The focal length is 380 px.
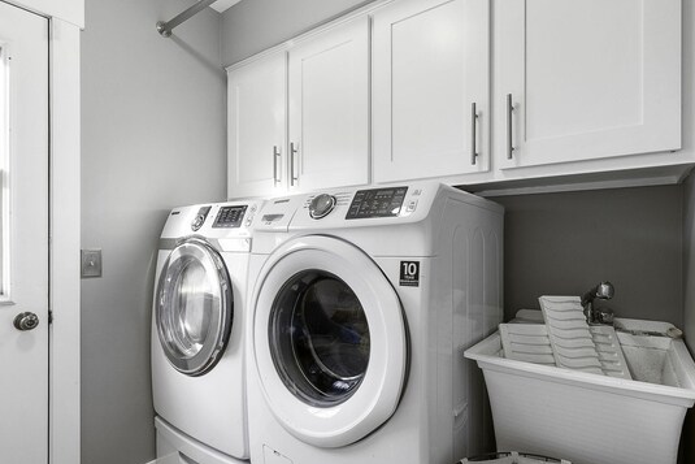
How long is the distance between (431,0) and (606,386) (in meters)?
1.41

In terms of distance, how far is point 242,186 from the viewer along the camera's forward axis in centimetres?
215

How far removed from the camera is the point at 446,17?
4.61 ft

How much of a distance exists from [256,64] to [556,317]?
190 centimetres

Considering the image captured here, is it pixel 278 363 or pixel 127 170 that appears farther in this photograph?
pixel 127 170

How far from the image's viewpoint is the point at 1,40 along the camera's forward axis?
151 centimetres

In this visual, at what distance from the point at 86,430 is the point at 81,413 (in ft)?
0.29

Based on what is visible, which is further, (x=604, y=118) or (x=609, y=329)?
(x=609, y=329)

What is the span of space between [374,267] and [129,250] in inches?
55.5

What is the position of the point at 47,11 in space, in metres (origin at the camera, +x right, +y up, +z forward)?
(-1.24, 0.91, 1.61)

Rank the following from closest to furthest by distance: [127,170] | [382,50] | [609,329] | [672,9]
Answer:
[672,9]
[609,329]
[382,50]
[127,170]

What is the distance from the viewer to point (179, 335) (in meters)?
1.72

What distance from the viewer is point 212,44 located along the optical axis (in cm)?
228

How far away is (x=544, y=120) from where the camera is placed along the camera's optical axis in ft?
3.92

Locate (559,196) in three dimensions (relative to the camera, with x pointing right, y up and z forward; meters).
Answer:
(0.86, 0.14, 1.52)

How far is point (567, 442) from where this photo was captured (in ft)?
3.46

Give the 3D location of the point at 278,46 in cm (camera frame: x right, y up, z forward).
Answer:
(-35, 94, 197)

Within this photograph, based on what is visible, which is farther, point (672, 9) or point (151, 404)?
point (151, 404)

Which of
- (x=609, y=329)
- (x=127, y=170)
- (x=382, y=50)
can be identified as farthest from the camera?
(x=127, y=170)

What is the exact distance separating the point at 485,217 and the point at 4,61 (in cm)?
194

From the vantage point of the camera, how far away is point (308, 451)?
120cm

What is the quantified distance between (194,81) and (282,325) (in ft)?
5.13

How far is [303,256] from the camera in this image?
1214 millimetres
